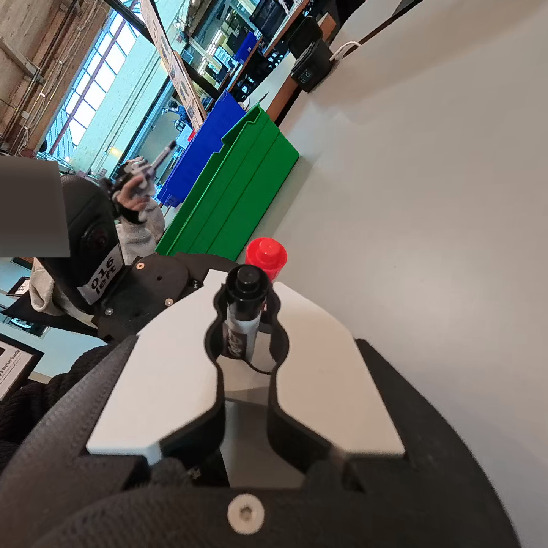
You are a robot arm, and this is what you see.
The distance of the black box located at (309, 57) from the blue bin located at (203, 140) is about 30.5 centimeters.
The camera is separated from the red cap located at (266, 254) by 13.8 centimeters.
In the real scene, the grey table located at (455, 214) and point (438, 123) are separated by 11.4 centimeters, point to point.
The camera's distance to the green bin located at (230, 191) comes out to 48.8 centimeters.
